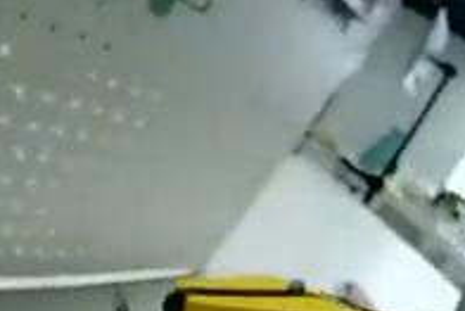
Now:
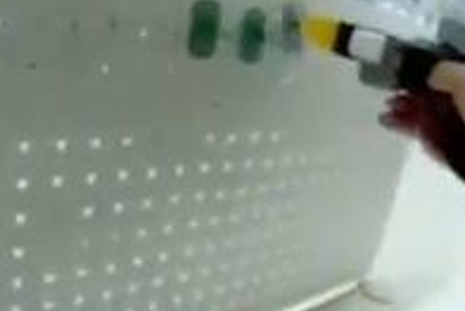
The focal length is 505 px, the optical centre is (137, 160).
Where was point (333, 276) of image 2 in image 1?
[170, 255]
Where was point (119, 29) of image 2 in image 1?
out of view
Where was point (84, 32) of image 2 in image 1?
out of view
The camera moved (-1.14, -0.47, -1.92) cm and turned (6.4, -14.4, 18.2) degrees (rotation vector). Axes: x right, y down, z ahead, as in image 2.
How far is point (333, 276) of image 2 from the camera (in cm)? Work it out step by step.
In image 1: (170, 255)
Lens distortion: too large to triangulate
Depth by eye ≈ 60.9 cm
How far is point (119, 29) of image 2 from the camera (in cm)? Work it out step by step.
In image 1: out of view, so can't triangulate
Depth by eye ≈ 32.5 cm
